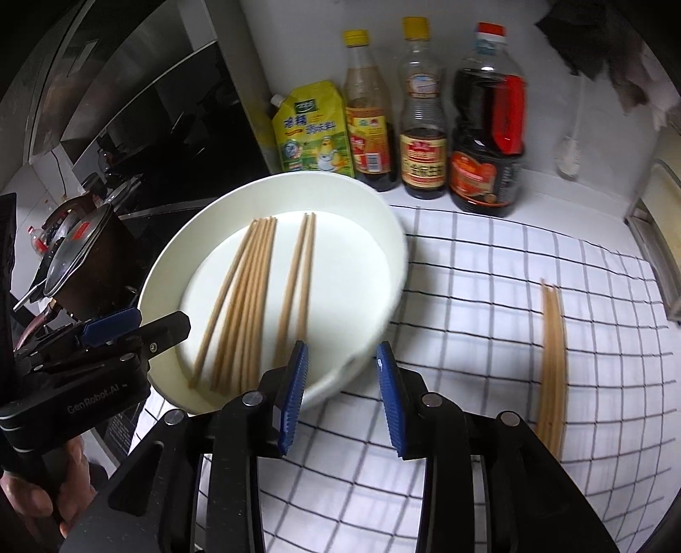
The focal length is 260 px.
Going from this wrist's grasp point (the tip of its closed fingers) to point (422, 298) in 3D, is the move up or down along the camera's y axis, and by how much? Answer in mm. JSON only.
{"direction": "up", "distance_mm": 28}

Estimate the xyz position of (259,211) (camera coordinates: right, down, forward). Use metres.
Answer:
(-0.114, -0.110, 0.340)

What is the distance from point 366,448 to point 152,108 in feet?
2.037

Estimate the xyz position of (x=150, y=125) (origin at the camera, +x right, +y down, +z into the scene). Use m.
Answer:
(-0.390, -0.337, 0.345)

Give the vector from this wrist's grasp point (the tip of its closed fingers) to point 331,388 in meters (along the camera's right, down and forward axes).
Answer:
(-0.008, 0.031, 0.041)

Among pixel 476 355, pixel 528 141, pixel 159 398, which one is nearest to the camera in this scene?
pixel 476 355

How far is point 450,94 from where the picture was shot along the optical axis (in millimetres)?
230

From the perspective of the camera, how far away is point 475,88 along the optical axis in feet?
0.628

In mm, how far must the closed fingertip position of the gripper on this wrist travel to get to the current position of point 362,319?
110

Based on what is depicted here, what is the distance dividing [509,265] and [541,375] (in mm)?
132

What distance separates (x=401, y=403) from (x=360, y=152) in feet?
1.117

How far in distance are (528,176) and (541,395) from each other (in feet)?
1.089

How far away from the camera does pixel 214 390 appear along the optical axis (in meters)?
0.217

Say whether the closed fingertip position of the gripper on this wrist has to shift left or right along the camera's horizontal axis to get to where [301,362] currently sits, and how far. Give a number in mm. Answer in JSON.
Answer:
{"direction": "left", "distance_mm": 18}

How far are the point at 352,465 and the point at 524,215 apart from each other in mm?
384

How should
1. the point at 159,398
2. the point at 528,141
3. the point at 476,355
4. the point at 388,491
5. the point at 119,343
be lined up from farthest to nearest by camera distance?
the point at 528,141 > the point at 159,398 > the point at 476,355 > the point at 388,491 > the point at 119,343

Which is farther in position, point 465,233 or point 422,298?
point 465,233

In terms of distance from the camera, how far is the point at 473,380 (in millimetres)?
205

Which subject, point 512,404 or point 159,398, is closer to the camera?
point 512,404

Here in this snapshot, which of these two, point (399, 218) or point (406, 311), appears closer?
point (406, 311)

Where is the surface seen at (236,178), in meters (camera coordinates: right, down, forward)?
(-0.192, -0.202, 0.417)

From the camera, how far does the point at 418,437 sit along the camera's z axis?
6.6 cm

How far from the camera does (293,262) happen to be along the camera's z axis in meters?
0.287

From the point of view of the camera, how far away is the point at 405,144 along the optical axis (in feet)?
0.972

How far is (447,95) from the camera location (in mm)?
233

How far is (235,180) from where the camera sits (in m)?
0.420

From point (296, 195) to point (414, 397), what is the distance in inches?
11.97
